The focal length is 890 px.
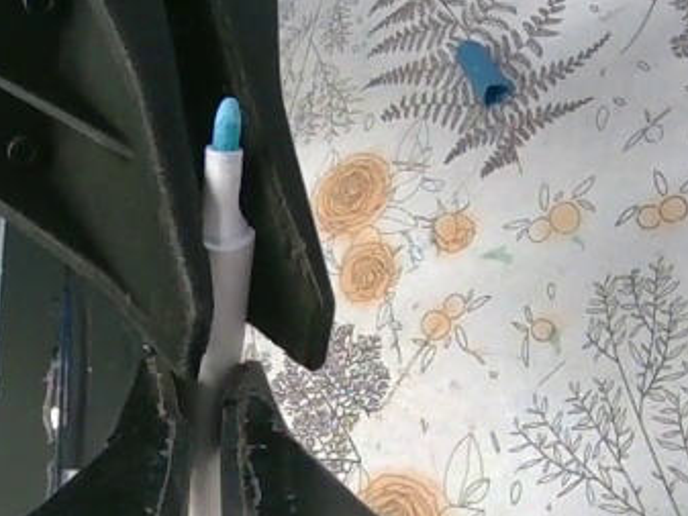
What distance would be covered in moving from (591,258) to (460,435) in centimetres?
7.7

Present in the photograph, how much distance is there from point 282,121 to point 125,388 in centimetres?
31.0

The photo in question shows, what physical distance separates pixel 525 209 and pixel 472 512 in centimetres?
11.4

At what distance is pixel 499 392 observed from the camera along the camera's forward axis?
320 millimetres

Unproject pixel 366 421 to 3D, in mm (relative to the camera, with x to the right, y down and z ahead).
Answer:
(7, 63, 344)

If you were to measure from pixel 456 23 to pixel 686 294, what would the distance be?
0.166m

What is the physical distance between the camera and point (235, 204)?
5.25 inches

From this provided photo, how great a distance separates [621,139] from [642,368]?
0.284 ft

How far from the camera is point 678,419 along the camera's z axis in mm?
286

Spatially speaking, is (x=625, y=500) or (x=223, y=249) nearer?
(x=223, y=249)

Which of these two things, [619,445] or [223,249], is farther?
[619,445]

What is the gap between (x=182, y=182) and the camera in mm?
130

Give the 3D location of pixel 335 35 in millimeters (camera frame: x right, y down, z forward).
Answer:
(-6, -110, 443)

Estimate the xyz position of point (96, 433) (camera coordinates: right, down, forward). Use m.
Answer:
(-0.122, 0.087, 0.422)

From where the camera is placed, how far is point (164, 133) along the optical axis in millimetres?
131

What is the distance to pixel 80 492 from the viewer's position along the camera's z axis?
0.282ft

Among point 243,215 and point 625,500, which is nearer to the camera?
point 243,215

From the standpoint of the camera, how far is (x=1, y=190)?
0.163 m

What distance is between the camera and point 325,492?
0.090 metres

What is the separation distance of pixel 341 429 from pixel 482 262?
84 mm

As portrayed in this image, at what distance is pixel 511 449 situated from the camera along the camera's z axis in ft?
1.015
